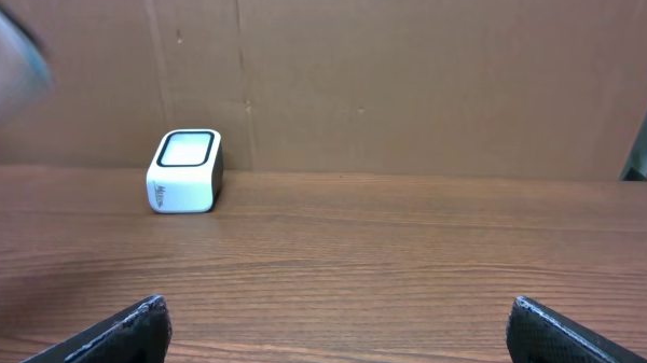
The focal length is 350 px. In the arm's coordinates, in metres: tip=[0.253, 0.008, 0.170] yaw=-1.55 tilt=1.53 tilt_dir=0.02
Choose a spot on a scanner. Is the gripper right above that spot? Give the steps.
Scanner: pixel (184, 170)
Where the gripper would land: below the image
Error right in the image ≈ -0.212 m
Error up in the image ≈ 0.374 m
Image right, in the arm's axes = (cos(yaw), sin(yaw)) = (cos(-1.55), sin(-1.55)) = (0.021, -1.000)
Image up, in the arm's axes = (-sin(yaw), cos(yaw)) = (1.000, 0.021)
Move = error right · image right + error up · image up = -0.212 · (0.021, -1.000) + 0.374 · (1.000, 0.021) = (0.370, 0.220) m
Goal = tip + move = (0.253, 0.008) + (0.370, 0.220) = (0.623, 0.228) m
Length of the move = √(0.370² + 0.220²) = 0.430 m
Lined up (within 0.02 m)? 0.430 ≥ 0.02, so no
